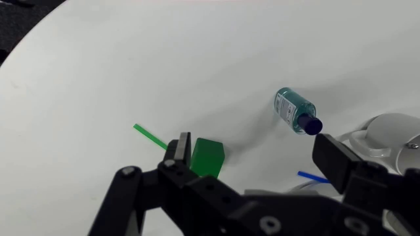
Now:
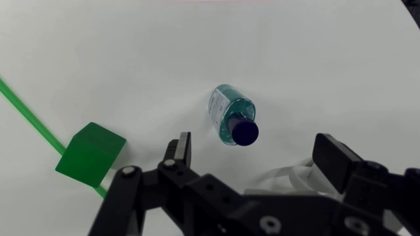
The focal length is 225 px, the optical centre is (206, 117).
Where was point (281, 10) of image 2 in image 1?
[315, 21]
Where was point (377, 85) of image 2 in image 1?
[413, 50]
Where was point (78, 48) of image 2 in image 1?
[180, 93]
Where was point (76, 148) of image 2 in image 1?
[200, 157]
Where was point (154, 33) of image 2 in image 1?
[226, 68]
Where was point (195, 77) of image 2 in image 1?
[260, 89]
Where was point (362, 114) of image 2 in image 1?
[405, 76]
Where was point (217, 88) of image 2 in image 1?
[279, 93]
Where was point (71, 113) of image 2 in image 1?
hidden
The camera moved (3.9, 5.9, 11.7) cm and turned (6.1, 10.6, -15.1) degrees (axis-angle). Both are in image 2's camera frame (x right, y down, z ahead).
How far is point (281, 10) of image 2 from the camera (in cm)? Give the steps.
Same point in image 1: (315, 21)
Lens distortion: small
Corrected for the turn = (315, 21) rotated by (-6.1, -10.6, 15.1) degrees = (281, 77)
Parallax in y = 77 - 10 = 67 px
Pixels from centre = 77 - 117 = -40 px
Depth = (focal length × move down - pixels from centre × move ahead) / parallax = (225 × 5.9 - (-40) × 11.7) / 67 = (1327.5 - (-468)) / 67 = 1795.5 / 67 = 26.8 cm
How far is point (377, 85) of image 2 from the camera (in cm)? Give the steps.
Same point in image 1: (413, 50)
Lens distortion: small
Corrected for the turn = (413, 50) rotated by (-6.1, -10.6, 15.1) degrees = (351, 125)
Parallax in y = 125 - 85 = 40 px
Pixels from centre = 125 - 117 = 8 px
Depth = (focal length × move down - pixels from centre × move ahead) / parallax = (225 × 5.9 - 8 × 11.7) / 40 = (1327.5 - 93.6) / 40 = 1233.9 / 40 = 30.8 cm
